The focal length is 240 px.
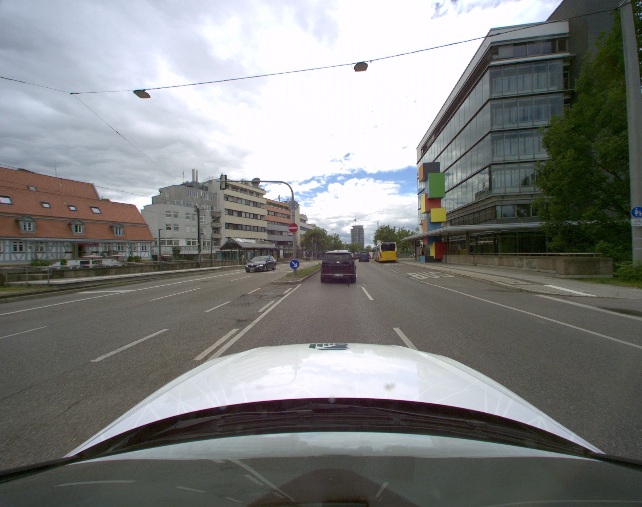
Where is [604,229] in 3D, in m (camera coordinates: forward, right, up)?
(11.79, 13.71, 1.08)

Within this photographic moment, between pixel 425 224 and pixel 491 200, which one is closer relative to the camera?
pixel 491 200

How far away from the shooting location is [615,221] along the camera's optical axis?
38.1ft

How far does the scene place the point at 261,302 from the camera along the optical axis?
7.78 metres

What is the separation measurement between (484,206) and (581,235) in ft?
41.5

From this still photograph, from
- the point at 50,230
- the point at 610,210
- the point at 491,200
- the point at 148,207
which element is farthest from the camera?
the point at 148,207

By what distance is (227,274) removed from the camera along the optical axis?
1993cm

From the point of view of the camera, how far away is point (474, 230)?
22.3 m

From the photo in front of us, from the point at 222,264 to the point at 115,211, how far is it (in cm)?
2278

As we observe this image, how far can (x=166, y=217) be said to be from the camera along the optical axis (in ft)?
185

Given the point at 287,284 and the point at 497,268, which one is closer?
the point at 287,284

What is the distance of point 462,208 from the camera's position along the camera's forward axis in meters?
31.9

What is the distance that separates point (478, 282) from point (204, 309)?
11977 mm

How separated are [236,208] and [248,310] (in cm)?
6713

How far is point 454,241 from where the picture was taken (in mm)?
35560

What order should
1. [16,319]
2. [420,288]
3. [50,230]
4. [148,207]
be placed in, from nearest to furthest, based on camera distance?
[16,319] → [420,288] → [50,230] → [148,207]

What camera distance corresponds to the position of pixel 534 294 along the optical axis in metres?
8.40

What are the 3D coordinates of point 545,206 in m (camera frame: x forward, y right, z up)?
(15.43, 14.15, 2.91)

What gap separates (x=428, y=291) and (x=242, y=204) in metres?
68.5

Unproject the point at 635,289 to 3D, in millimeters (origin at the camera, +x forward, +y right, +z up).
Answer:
(8231, 10624, -1260)

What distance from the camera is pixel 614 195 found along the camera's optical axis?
11.7 meters

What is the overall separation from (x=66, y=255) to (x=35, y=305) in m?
34.9
